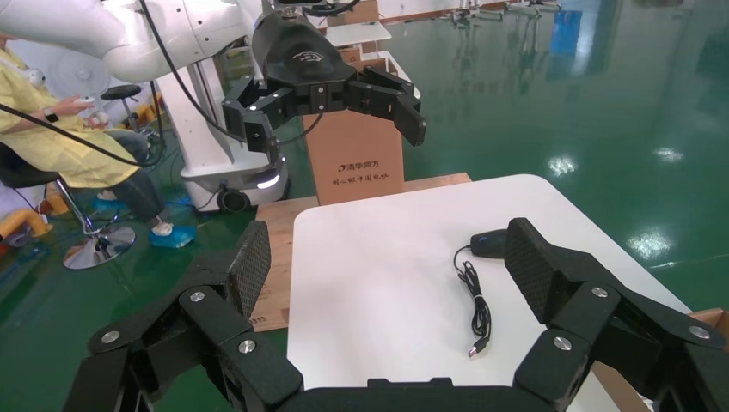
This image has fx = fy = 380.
(1) distance from camera to point [412, 311] (meters)? Roughly is fine.
Solution: Roughly 0.57 meters
(2) Distance of point [439, 275] relative to point [626, 358] (meters)? Roughly is fine.
Solution: Roughly 0.54 meters
(3) Is the distance from the camera to point [551, 299] greater than the distance to point [442, 263]? Write 1 for yes and 0 for no.
Solution: 0
(4) Please tell me whether point [439, 275] or point [493, 346] is farther from the camera.
Solution: Point [439, 275]
(5) What depth does the camera see point [626, 358] at (meters)? Roughly is fine.
Solution: Roughly 0.10 meters
(6) Estimate depth: point [501, 348]. I need it in meters. Roughly is fine.
Solution: Roughly 0.51 meters
